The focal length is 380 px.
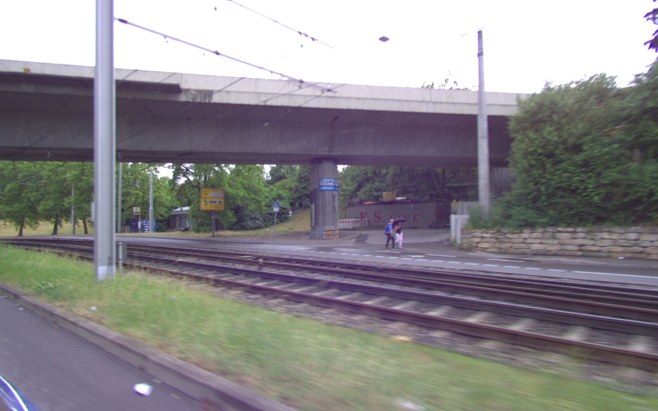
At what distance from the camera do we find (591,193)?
1705 cm

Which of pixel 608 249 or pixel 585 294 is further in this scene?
pixel 608 249

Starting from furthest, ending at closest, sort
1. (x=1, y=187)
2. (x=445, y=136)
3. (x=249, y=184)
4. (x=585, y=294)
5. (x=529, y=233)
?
(x=1, y=187) > (x=249, y=184) > (x=445, y=136) > (x=529, y=233) > (x=585, y=294)

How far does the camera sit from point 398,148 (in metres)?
30.5

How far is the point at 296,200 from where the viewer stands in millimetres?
62173

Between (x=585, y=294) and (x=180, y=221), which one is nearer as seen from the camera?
(x=585, y=294)

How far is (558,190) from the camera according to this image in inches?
709

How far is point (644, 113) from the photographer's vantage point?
1608 cm

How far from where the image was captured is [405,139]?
30331 mm

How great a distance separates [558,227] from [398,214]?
23.1 meters

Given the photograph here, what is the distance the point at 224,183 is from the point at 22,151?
2155 centimetres

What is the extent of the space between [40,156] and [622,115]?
112 feet

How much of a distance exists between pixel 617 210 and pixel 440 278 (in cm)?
1206

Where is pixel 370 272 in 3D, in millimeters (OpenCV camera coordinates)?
(1221, 1917, 11279)

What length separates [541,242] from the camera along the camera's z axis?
1781 cm

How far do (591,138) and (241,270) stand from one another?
15803 millimetres

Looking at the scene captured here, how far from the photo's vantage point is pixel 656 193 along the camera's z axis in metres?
15.5

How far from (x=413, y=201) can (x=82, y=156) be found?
29.4 metres

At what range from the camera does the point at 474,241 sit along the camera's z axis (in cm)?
2019

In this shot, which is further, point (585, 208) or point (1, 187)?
point (1, 187)

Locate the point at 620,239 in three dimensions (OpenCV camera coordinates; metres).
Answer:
(12.06, 1.34, 15.96)

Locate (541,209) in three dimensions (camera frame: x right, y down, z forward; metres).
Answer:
(10.36, 0.19, 18.85)

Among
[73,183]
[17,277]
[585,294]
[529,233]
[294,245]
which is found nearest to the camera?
[585,294]
